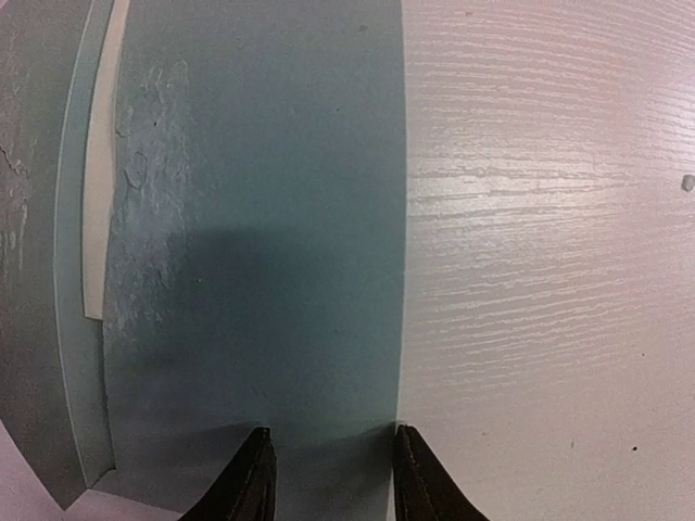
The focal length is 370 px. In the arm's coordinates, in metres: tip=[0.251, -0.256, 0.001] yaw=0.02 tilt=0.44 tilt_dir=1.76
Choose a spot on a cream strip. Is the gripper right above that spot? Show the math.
Cream strip: at (99, 185)
Spot straight below the gripper: (336, 444)
Error right in the image ≈ -0.068 m
Error up in the image ≈ 0.072 m
Image right, in the arm's axes = (cos(yaw), sin(yaw)) = (cos(0.02), sin(0.02)) = (1.000, 0.020)
Image up, in the arm's axes = (-sin(yaw), cos(yaw)) = (-0.020, 1.000)
Move = error right * image right + error up * image up = -0.068 * (1.000, 0.020) + 0.072 * (-0.020, 1.000) = (-0.069, 0.071) m
Goal = tip + move = (0.251, -0.256) + (-0.069, 0.071) = (0.182, -0.185) m
Distance to move = sqrt((-0.069)^2 + 0.071^2) = 0.099 m
Lined up (within 0.02 m)? 0.099 >= 0.02, so no
